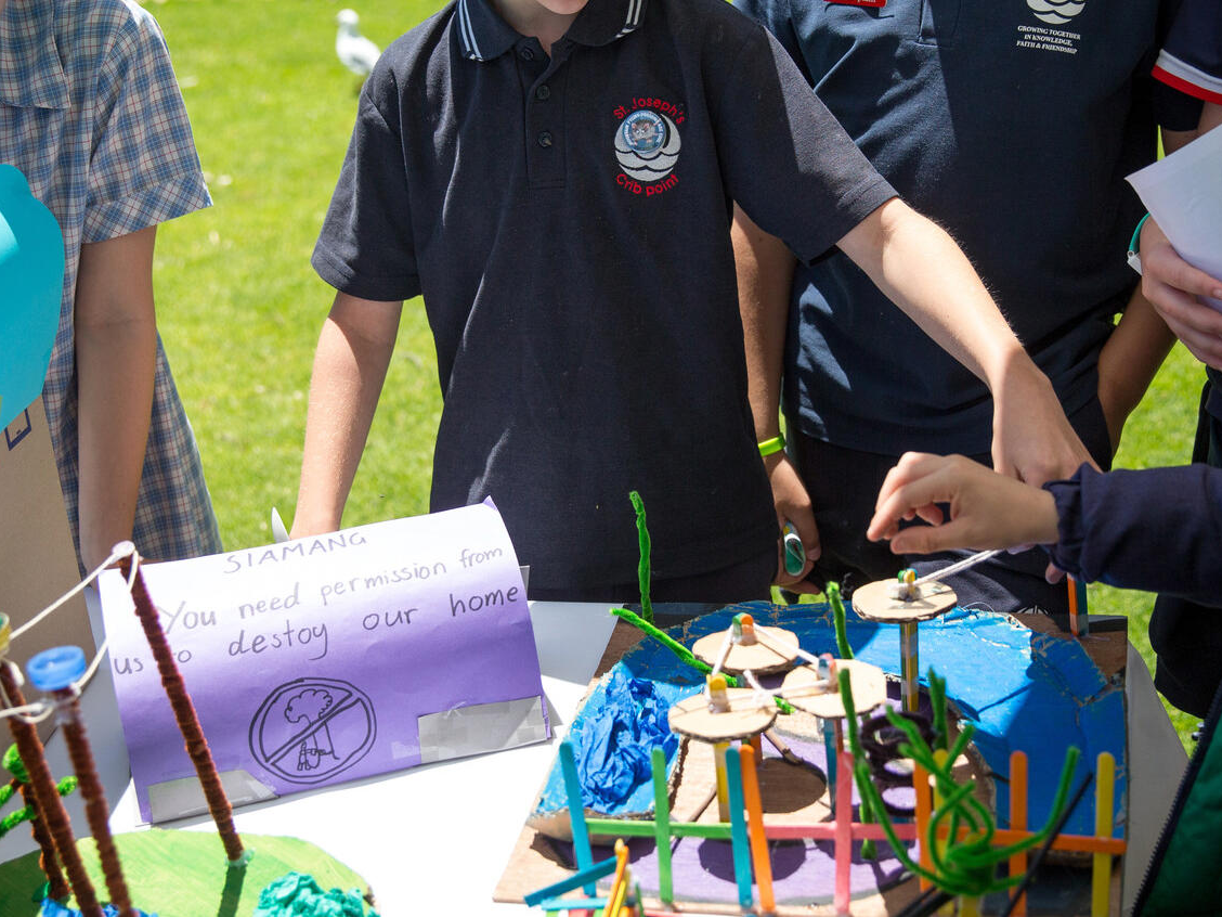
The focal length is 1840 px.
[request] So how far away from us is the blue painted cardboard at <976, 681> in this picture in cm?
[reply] 127 centimetres
